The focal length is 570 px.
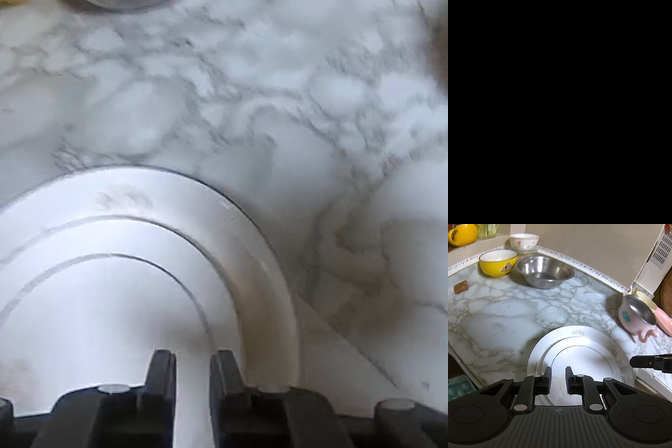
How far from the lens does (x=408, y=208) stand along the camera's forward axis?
23.2cm

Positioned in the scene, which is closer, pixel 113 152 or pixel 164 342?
pixel 164 342

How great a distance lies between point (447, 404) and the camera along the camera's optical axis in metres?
0.186

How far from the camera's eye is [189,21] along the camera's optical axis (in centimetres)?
35.5

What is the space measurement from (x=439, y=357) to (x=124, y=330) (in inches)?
5.28

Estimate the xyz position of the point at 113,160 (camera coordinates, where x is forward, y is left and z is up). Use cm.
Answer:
(31.5, 6.2, 3.6)

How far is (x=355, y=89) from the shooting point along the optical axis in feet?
0.905

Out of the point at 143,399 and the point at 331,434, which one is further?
the point at 143,399

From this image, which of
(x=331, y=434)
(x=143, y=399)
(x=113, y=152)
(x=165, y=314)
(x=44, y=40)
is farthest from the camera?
(x=44, y=40)

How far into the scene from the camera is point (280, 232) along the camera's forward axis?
0.251m

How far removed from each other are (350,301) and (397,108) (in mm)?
99

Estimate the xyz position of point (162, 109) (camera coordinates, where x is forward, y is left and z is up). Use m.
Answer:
(0.320, 0.035, 0.065)

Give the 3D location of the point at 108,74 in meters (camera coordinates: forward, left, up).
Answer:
(0.357, 0.074, 0.097)

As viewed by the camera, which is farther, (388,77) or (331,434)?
(388,77)

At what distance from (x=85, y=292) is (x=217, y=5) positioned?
0.675 feet

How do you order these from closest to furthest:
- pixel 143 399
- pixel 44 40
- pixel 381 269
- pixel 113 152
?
pixel 143 399
pixel 381 269
pixel 113 152
pixel 44 40

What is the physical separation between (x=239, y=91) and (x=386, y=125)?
0.086 metres

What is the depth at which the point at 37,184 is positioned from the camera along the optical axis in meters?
0.329

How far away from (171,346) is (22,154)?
183mm

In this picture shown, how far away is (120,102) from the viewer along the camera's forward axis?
1.108 feet

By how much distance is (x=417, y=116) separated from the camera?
10.01 inches

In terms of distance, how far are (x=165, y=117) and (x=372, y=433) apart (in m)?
0.255

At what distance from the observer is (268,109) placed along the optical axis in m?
0.290
